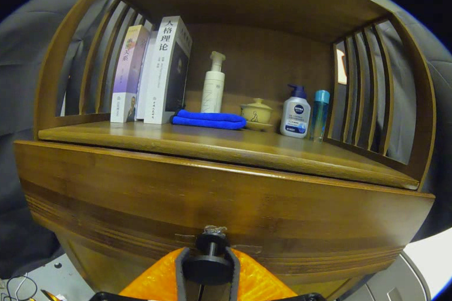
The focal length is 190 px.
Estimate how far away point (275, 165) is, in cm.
13.3
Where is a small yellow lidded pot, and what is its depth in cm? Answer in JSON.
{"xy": [257, 112], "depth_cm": 38.8}
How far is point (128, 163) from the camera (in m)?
0.135
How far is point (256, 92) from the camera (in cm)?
45.3
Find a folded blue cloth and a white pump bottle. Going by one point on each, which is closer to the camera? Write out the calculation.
Folded blue cloth: pixel (208, 119), depth ≈ 34.3 cm
White pump bottle: pixel (213, 85), depth ≈ 38.3 cm
Comparison: 34.3 < 38.3
Closer to the camera: folded blue cloth
